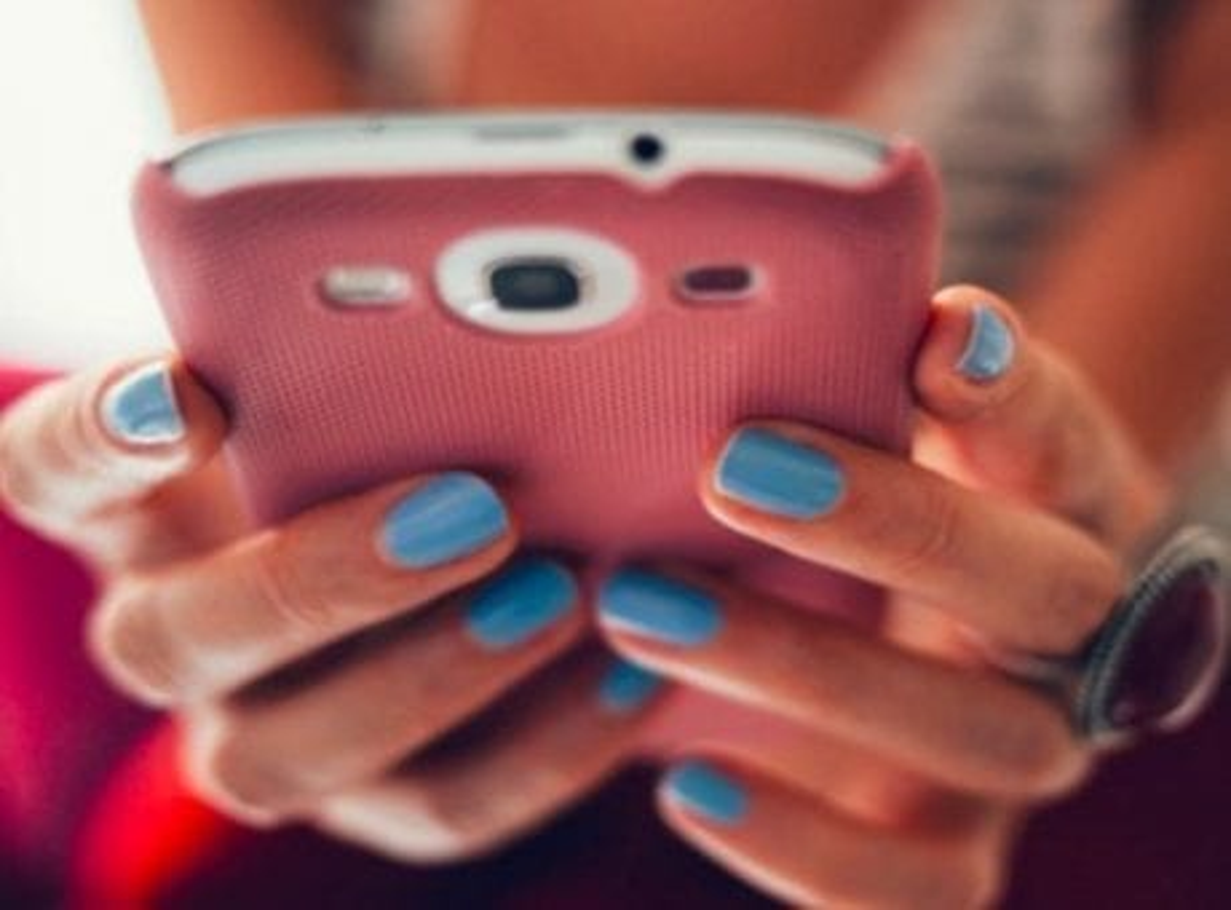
- width of the pink phone case at x=555, y=394? Tell me briefly.
- 0.070 m or so.
- Please tell me the depth of the pink phone case at x=555, y=394 as seen from the camera. Tell me briefly.
- Estimated at 0.233 m.
